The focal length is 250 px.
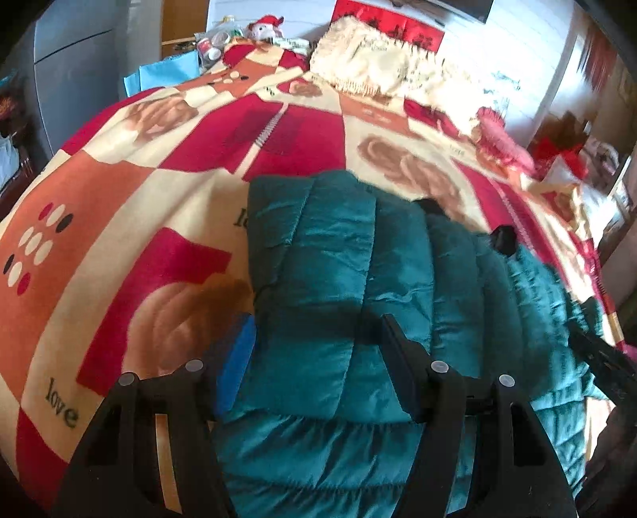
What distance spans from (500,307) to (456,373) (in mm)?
135

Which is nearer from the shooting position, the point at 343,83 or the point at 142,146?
the point at 142,146

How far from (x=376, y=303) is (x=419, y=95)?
38.07 inches

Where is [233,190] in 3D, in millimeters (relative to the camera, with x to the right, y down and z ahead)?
(-91, -79, 258)

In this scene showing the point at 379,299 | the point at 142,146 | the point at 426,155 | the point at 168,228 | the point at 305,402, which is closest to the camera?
the point at 305,402

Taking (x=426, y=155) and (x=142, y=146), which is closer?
(x=142, y=146)

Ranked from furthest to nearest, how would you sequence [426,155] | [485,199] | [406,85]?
[406,85]
[426,155]
[485,199]

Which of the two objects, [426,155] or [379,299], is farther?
[426,155]

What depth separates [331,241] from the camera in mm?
159

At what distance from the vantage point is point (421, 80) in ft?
2.353

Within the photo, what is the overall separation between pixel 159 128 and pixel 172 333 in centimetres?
38.5

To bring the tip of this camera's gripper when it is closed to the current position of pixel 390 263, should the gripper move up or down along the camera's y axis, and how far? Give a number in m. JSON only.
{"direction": "up", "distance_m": 0.033}

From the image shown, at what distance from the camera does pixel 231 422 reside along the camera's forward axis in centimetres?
11.1

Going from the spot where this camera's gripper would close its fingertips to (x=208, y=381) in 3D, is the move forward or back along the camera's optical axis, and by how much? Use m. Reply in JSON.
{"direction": "back", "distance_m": 0.062}

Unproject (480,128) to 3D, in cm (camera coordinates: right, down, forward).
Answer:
(70.6, -56.3, 75.6)

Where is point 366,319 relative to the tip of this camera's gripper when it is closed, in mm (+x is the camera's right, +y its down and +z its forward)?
(30, -1, 7)

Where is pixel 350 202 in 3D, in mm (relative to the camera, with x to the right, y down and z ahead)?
(26, -44, 180)

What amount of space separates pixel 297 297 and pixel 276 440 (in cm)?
8.5

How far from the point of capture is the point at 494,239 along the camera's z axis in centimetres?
25.7

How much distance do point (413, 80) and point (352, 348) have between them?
3.374 ft

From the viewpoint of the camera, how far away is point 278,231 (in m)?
0.161

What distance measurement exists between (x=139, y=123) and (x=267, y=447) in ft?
1.673

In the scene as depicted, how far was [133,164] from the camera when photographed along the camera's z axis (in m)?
0.264

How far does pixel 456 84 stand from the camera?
72.4 centimetres

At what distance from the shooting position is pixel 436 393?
0.065 m

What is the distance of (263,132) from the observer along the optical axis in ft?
1.129

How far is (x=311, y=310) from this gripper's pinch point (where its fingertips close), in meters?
0.009
